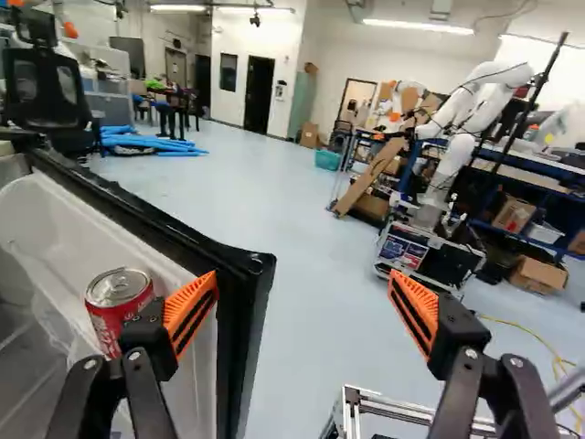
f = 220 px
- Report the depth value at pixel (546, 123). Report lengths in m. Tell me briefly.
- Pixel (546, 123) has a depth from the camera of 1.68 m.
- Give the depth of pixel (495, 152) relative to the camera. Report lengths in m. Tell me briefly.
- Pixel (495, 152) lies at roughly 1.61 m from the camera.
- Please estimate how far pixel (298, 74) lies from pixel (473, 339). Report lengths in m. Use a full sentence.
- Pixel (473, 339) lies at a distance from pixel (298, 74) of about 6.80 m.
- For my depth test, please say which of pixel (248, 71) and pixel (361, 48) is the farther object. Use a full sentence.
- Of pixel (248, 71) and pixel (361, 48), the more remote from the camera is pixel (248, 71).
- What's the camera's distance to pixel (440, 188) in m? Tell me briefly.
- The camera sees pixel (440, 188) at a depth of 1.36 m.
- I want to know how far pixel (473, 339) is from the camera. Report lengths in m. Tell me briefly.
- Pixel (473, 339) is at a depth of 0.11 m.
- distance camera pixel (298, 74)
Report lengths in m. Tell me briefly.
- The scene depth at pixel (298, 74) is 5.58 m.
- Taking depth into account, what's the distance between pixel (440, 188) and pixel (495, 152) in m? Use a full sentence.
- Measured in 3D, the distance from pixel (440, 188) to pixel (495, 152) is 0.71 m.
